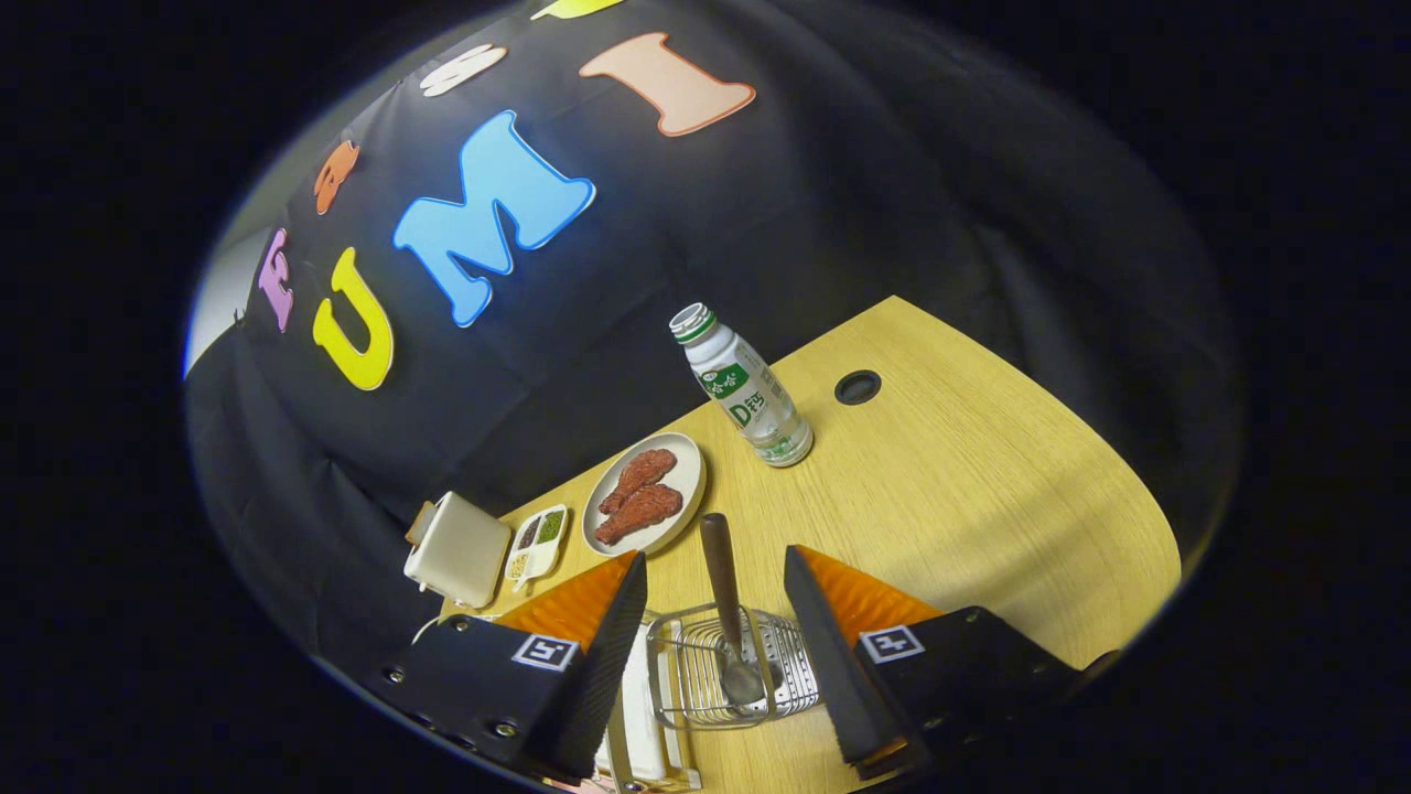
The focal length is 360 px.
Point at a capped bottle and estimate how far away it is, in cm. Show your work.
Pixel: (744, 388)
Edges: (717, 404), (767, 364)
Size in pixels = √((767 - 717)² + (404 - 364)²) = 64 px
Actual size ≈ 5.7 cm
Depth = focal length · actual size / size in pixels = 360 · 5.7 / 64 = 32.1 cm
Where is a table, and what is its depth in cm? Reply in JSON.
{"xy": [970, 496], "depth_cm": 21.3}
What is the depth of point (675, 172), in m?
0.41
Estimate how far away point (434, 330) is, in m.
0.51
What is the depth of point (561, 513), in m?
0.55
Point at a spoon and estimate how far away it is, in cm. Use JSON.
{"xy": [728, 618], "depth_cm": 15.7}
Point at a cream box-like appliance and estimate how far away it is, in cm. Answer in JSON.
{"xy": [455, 549], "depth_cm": 46.5}
